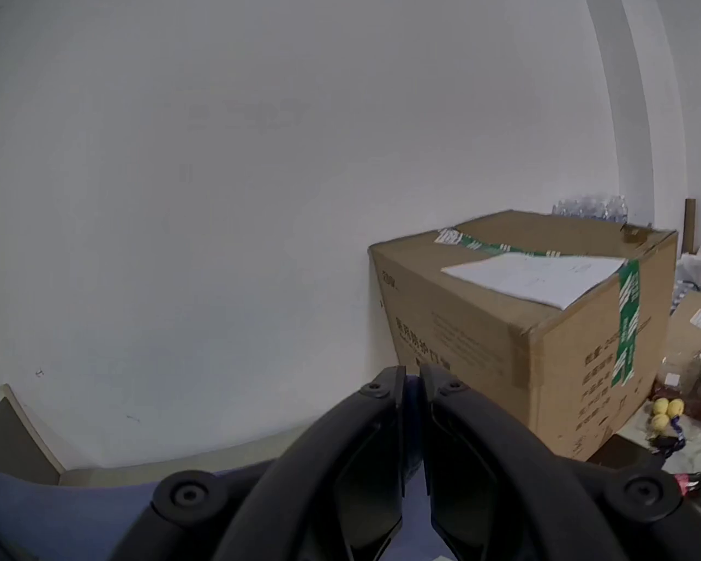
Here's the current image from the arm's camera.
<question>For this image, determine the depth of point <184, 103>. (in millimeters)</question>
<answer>641 millimetres</answer>
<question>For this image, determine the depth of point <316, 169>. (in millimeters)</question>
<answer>776 millimetres</answer>
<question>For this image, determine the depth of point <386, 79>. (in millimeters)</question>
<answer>749 millimetres</answer>
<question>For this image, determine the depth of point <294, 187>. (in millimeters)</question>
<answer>774 millimetres</answer>
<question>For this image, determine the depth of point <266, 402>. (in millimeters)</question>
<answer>901 millimetres</answer>
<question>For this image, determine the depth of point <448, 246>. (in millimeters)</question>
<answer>725 millimetres</answer>
